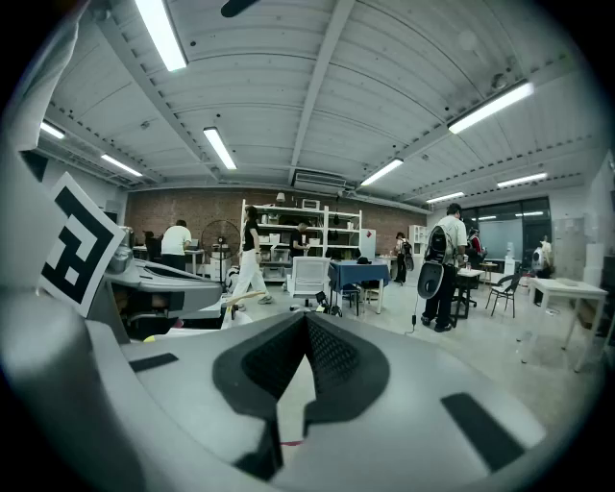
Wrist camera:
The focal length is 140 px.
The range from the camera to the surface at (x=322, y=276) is 70 inches.
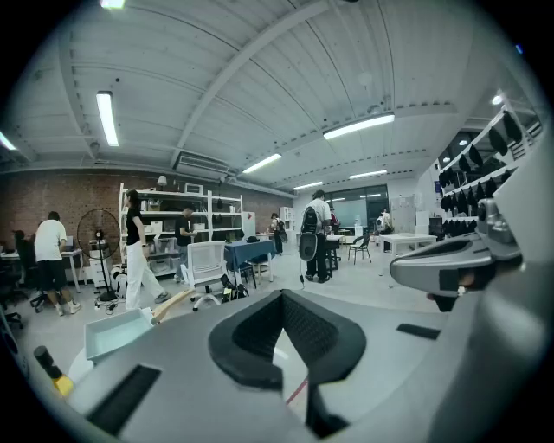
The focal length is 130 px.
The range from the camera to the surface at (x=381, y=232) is 162 inches.
